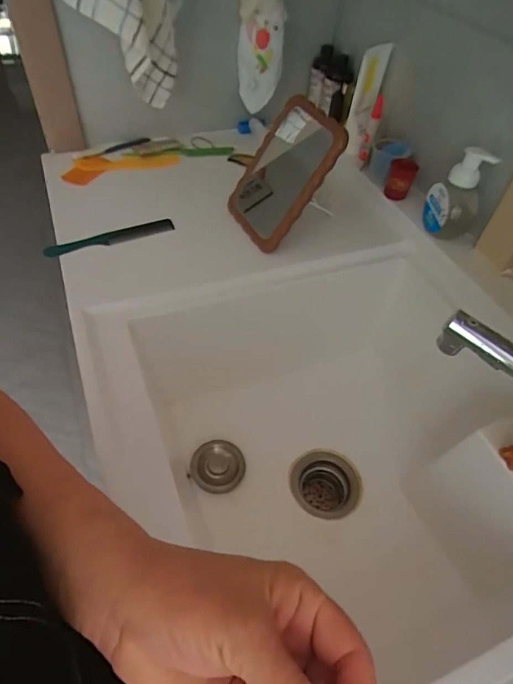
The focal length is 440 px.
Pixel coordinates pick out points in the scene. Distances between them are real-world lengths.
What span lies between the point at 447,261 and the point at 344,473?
1.246ft

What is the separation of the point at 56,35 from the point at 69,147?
19.1 centimetres

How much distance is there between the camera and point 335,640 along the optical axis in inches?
7.76

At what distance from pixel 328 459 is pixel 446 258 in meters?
0.380

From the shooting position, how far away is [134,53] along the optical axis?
27.38 inches

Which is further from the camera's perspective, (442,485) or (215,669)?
(442,485)

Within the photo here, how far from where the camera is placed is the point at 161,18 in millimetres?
682

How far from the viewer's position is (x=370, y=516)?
643 mm

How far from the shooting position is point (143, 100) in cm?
79.3

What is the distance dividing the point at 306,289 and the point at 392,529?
37.9 cm

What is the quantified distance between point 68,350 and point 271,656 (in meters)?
1.703

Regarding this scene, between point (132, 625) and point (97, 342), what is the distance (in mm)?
429

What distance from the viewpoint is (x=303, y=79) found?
865mm

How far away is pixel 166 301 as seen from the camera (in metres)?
0.620

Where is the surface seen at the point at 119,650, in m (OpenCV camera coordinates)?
(-0.062, 0.140, 0.197)

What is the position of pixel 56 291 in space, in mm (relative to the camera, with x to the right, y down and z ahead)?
(-816, -204, 1779)

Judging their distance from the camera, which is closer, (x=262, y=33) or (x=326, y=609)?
(x=326, y=609)

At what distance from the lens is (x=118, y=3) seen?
0.663 m

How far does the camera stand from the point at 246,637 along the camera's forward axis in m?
0.179

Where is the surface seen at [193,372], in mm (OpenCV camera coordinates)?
(-101, 49, 695)

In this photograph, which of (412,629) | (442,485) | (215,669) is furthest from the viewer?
(442,485)

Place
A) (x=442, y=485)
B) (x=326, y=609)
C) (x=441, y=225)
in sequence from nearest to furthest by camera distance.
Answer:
(x=326, y=609)
(x=442, y=485)
(x=441, y=225)
